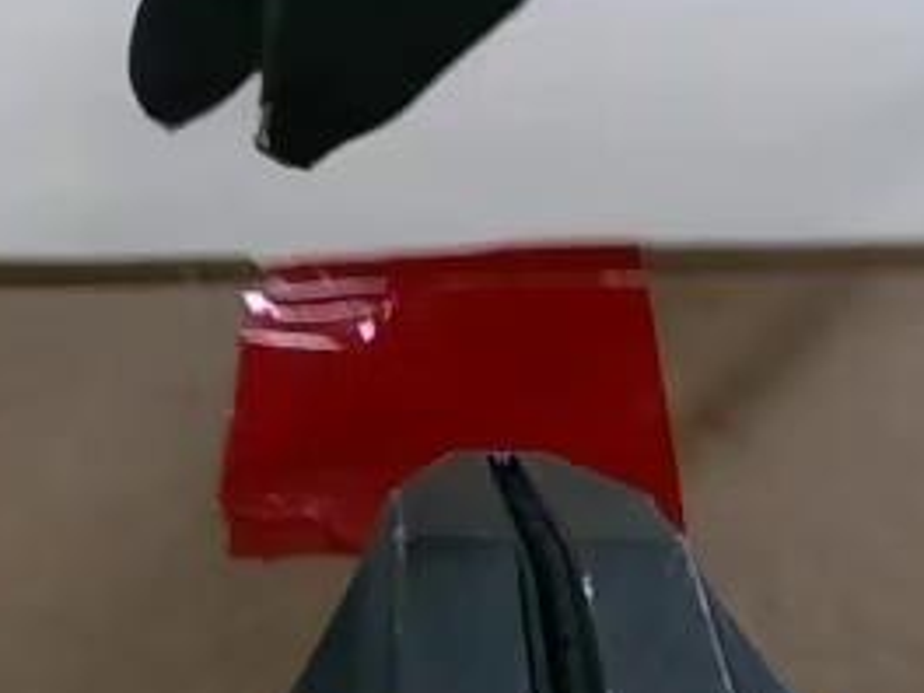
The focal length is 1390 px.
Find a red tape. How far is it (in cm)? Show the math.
Location: (383, 365)
Opposite edges: (233, 414), (662, 383)
Apparent size = √((662 − 233)² + (414 − 383)²) = 430 px
Real size ≈ 4.2 cm
Depth = focal length × real size / apparent size = 1390 × 4.2 / 430 = 13.6 cm
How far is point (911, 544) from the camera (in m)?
0.120
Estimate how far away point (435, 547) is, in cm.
7.4
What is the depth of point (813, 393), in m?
0.133
